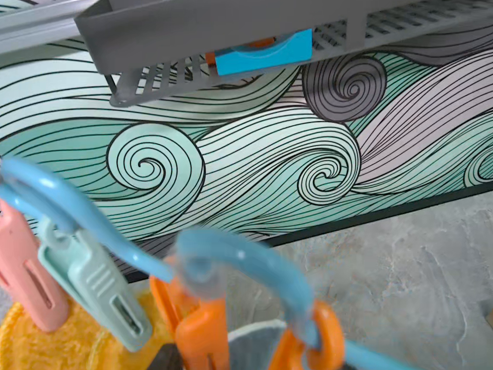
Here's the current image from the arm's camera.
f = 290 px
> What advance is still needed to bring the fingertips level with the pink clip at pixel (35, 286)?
Around 2.1 centimeters to go.
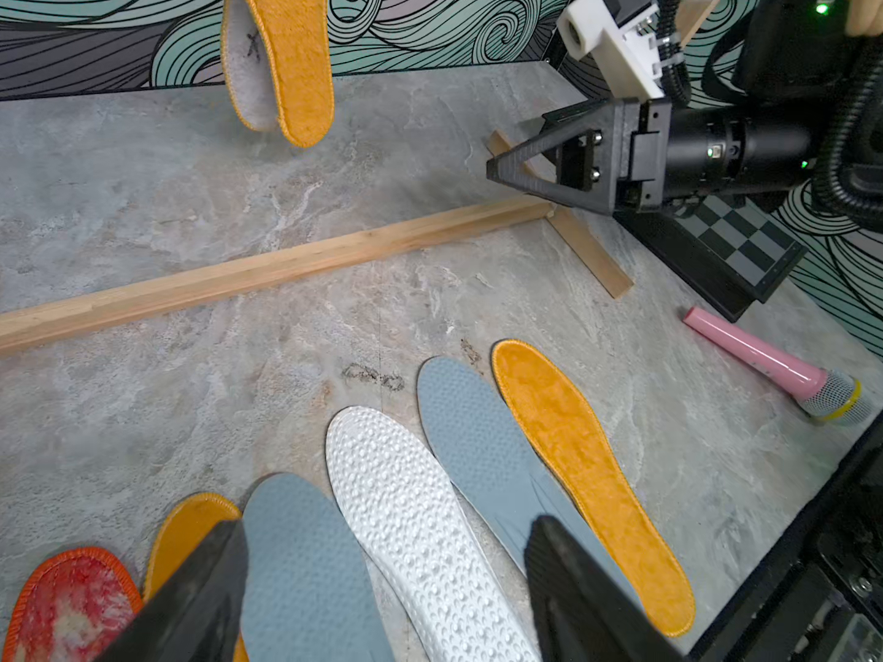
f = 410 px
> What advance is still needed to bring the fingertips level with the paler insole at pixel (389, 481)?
Around 16.0 centimeters to go.
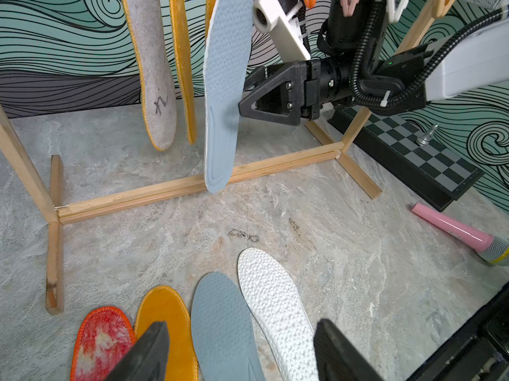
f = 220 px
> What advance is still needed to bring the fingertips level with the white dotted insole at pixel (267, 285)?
Around 19.2 centimeters to go.
